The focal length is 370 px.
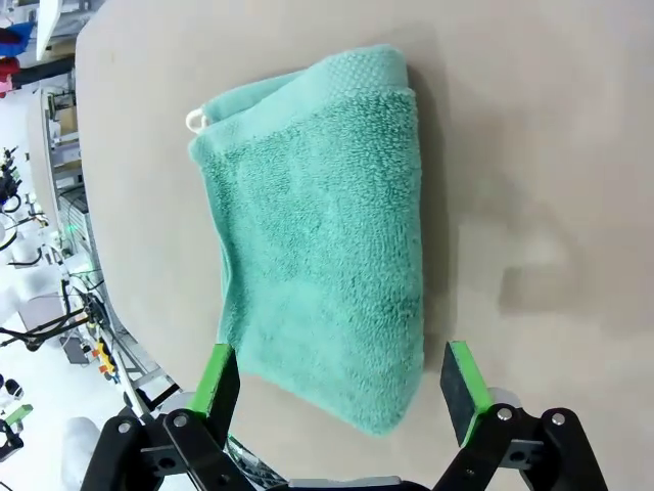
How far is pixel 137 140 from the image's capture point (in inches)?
14.96

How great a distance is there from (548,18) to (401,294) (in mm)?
137

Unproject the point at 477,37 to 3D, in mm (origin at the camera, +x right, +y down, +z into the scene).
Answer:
(64, -92, 132)

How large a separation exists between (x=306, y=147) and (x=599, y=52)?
0.454 ft

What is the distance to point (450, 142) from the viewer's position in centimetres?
15.8

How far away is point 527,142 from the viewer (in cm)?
13.5

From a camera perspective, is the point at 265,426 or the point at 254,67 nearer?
the point at 254,67

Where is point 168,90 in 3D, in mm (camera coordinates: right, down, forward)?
(-151, -152, 305)

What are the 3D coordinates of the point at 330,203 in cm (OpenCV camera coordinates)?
(0.1, -2.3, 17.1)

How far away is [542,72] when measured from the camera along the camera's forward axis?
120mm

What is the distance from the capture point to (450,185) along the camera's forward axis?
16.4 centimetres

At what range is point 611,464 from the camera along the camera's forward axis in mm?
135

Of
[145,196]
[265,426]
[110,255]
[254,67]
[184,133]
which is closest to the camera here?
[254,67]

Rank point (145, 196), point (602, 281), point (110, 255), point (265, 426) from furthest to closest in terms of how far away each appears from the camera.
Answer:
point (110, 255) → point (145, 196) → point (265, 426) → point (602, 281)

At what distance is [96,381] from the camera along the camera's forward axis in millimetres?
2408

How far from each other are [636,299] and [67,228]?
217.3 centimetres

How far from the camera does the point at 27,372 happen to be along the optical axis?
2.160 metres

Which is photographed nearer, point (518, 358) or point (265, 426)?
point (518, 358)

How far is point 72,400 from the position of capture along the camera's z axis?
2209 millimetres

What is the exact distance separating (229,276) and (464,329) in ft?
0.542

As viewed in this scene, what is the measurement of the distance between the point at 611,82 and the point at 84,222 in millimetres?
1758

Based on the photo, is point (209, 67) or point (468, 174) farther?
point (209, 67)

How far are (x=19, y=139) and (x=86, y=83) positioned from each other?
444.9 centimetres
